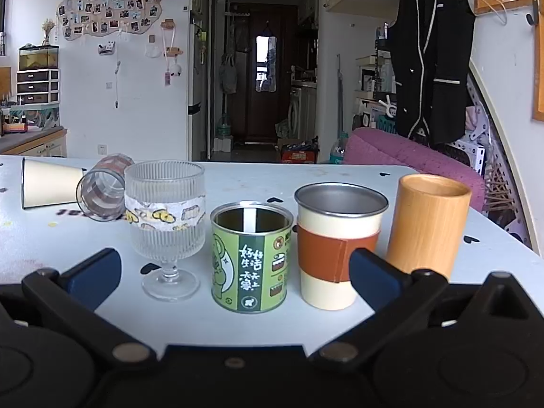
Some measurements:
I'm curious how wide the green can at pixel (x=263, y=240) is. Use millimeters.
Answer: 65
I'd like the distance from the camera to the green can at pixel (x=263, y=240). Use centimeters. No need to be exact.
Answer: 28
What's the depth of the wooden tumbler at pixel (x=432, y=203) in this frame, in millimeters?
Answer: 251
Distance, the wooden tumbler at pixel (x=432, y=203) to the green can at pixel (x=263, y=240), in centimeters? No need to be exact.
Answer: 14
